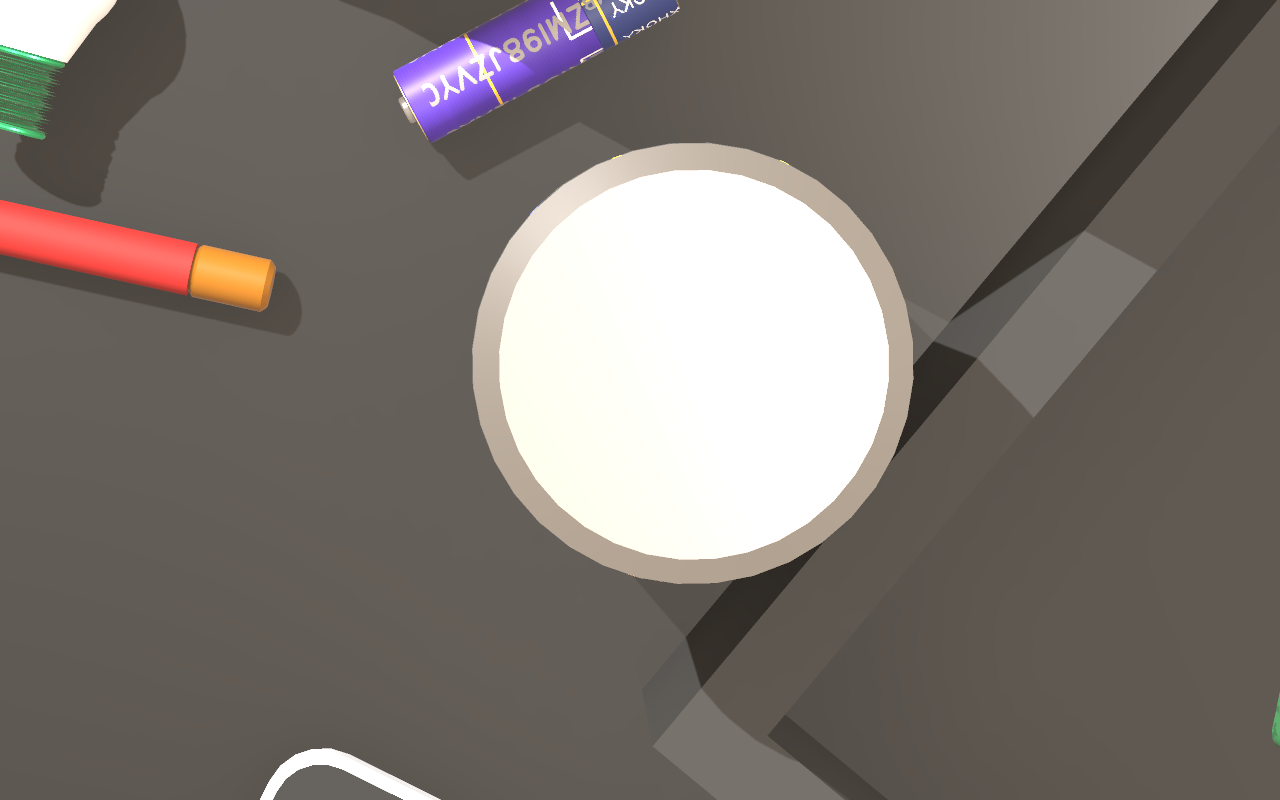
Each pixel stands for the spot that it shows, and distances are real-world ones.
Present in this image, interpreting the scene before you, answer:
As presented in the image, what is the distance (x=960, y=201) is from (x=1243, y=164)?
0.276 ft

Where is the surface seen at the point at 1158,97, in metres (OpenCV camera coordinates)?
(0.089, -0.052, 0.699)

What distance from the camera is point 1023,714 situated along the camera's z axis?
0.730m

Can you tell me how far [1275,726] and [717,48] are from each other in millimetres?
156

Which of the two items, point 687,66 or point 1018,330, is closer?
point 1018,330

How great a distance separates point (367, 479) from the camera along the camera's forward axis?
729 mm

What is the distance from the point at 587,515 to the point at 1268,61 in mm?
137

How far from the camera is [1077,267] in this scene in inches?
25.76

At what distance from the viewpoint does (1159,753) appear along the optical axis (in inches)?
28.79

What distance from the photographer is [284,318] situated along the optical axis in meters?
0.727

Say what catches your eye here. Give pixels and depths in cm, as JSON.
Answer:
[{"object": "battery", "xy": [515, 57], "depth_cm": 71.1}]

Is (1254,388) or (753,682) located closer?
(753,682)

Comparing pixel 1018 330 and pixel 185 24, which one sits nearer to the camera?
pixel 1018 330

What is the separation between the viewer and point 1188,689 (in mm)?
731

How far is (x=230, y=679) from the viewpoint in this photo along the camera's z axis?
2.395 feet

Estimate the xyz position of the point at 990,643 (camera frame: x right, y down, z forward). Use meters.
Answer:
(0.063, 0.043, 0.730)

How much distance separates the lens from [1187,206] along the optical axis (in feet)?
2.146

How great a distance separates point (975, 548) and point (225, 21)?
0.534ft
